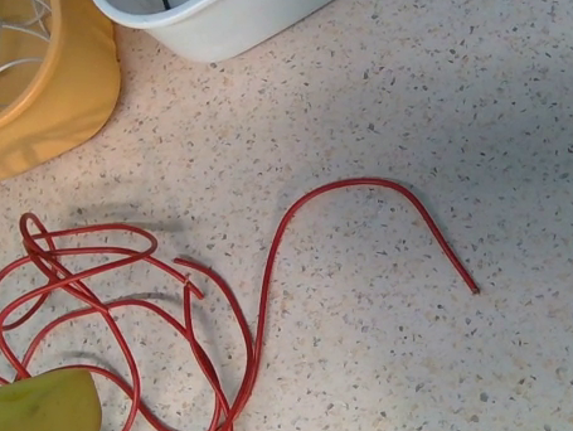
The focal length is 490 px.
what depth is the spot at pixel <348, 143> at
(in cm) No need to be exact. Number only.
26
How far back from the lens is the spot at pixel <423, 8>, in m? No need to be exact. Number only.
0.27
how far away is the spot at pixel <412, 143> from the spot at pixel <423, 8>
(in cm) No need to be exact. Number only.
8
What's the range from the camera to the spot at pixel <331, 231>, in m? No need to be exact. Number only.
0.26
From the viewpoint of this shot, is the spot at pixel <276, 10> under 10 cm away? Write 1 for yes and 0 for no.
0
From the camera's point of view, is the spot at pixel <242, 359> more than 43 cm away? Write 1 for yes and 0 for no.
0
